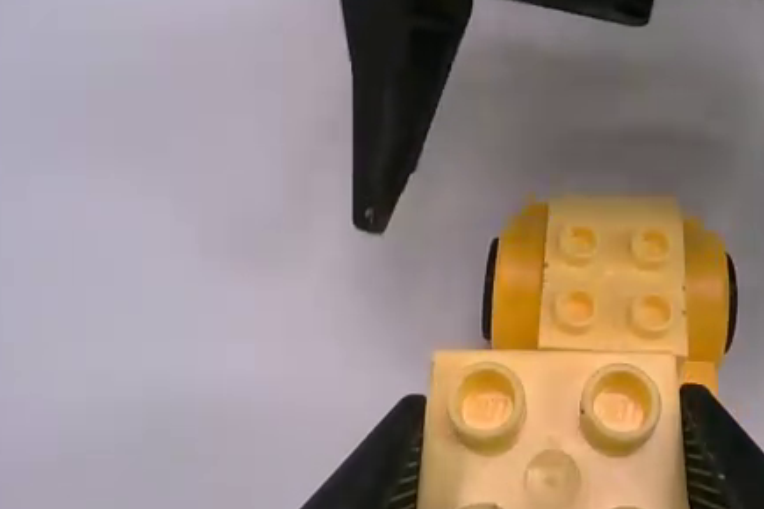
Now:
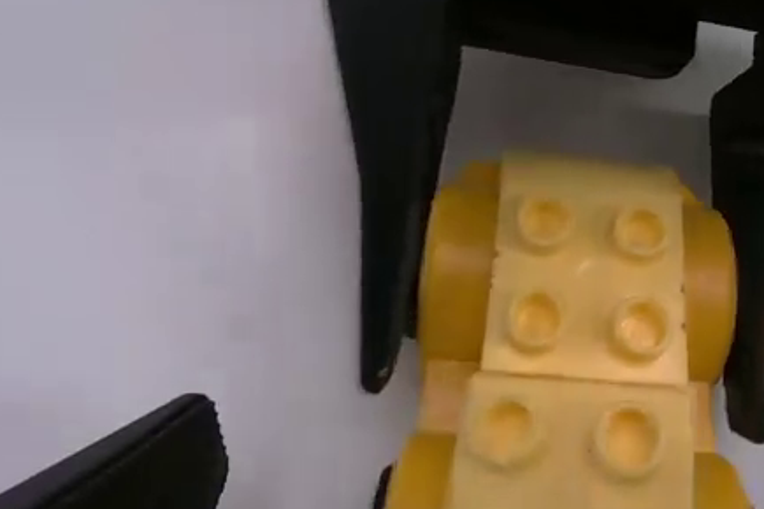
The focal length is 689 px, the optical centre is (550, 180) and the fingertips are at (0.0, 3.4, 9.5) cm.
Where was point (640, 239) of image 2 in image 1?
[651, 252]
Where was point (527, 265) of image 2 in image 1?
[569, 272]
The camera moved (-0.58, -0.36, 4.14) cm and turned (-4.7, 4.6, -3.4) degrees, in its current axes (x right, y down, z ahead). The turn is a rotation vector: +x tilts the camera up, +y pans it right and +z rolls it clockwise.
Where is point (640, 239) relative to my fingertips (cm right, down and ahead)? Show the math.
Same point in image 1: (651, 252)
Lens distortion: small
With the camera's turn undone = (651, 252) rotated by (4.7, -4.6, 3.4) degrees = (592, 199)
Parallax in x = 592 − 640 = -48 px
Pixels from centre = 592 − 550 = 42 px
Depth = (focal length × move right − pixels from centre × move ahead) ÷ parallax = (689 × (-0.58) − 42 × 4.14) ÷ (-48) = (-399.62 − 173.88) ÷ (-48) = -573.5 ÷ (-48) = 11.9 cm
Right of the camera = (x − centre x) × depth ÷ focal length = (640 − 550) × 11.9 ÷ 689 = 1.6 cm
Down from the camera = (y − centre y) × depth ÷ focal length = (239 − 180) × 11.9 ÷ 689 = 1.0 cm
From the fingertips = (right, down, depth) − fingertips = (1.6, 1.0, 11.9) − (0.0, 3.4, 9.5) = (1.6, -2.4, 2.4) cm
Between the fingers? no
